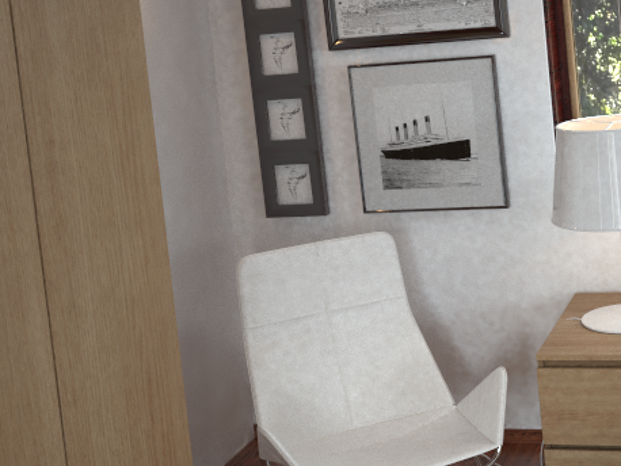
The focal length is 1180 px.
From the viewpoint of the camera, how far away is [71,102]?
7.74 ft

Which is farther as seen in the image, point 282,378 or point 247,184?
point 247,184

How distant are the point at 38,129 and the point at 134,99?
1.10 ft

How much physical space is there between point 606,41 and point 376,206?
37.2 inches

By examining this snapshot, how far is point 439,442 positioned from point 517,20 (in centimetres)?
133

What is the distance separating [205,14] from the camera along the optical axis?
4.08 m

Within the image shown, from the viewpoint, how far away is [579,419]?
3.25 metres

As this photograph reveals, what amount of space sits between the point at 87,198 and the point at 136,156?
0.65ft

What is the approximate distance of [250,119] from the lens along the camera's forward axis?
4.14 m

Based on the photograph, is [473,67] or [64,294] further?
[473,67]

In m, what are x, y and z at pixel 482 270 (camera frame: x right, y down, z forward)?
(0.57, 0.12, 3.93)

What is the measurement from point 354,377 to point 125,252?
49.7 inches

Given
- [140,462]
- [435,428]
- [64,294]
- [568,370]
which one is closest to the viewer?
[64,294]

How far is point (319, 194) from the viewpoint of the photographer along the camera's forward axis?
405cm

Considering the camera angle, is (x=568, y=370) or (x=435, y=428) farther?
(x=435, y=428)

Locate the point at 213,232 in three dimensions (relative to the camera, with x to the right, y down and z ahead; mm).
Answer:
(-324, -8, 4132)

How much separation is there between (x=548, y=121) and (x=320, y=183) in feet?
2.66

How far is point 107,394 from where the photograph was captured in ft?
8.14

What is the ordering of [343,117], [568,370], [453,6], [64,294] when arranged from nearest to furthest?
[64,294] → [568,370] → [453,6] → [343,117]

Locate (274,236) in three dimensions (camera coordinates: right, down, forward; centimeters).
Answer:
(-12, 1, 421)

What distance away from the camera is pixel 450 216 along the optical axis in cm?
393

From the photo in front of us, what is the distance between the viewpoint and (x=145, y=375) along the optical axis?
8.56ft

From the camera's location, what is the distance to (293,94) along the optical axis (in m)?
4.00
